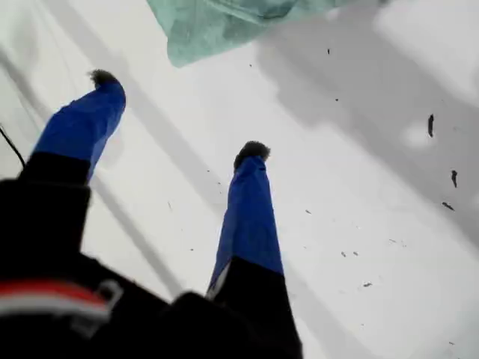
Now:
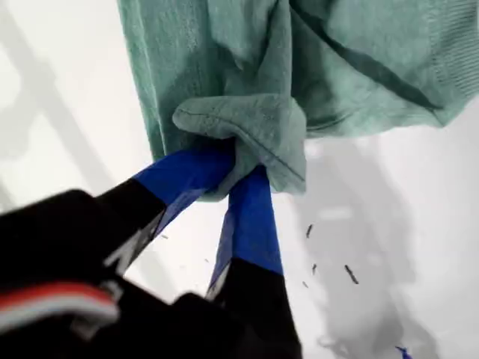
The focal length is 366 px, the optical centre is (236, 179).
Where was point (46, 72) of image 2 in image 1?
[126, 66]
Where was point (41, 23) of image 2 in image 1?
[113, 14]
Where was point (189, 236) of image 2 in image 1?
[290, 207]
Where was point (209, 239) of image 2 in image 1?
[313, 204]
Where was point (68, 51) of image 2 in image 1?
[138, 31]
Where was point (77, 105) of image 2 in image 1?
[156, 89]
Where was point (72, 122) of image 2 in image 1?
[155, 111]
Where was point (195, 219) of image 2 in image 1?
[292, 180]
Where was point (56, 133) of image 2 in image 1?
[145, 131]
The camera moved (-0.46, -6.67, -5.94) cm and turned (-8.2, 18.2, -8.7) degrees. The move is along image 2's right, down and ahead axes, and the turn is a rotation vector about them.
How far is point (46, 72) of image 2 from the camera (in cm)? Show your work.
Match in image 1: (126, 66)
Lens distortion: small
Without the rotation = (126, 66) rotated by (8.2, -18.2, 8.7) degrees = (-4, -49)
Disparity in y = -49 − 72 = -121 px
Pixels from centre = -49 − 179 = -228 px
Depth = (focal length × move down − pixels from centre × move ahead) ÷ disparity = (366 × (-6.67) − (-228) × (-5.94)) ÷ (-121) = (-2441.22 − 1354.32) ÷ (-121) = -3795.54 ÷ (-121) = 31.4 cm
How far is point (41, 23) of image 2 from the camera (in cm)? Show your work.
Match in image 1: (113, 14)
Lens distortion: small
Without the rotation = (113, 14) rotated by (8.2, -18.2, 8.7) degrees = (-16, -125)
Disparity in y = -125 − 23 = -148 px
Pixels from centre = -125 − 179 = -304 px
Depth = (focal length × move down − pixels from centre × move ahead) ÷ disparity = (366 × (-6.67) − (-304) × (-5.94)) ÷ (-148) = (-2441.22 − 1805.76) ÷ (-148) = -4246.98 ÷ (-148) = 28.7 cm
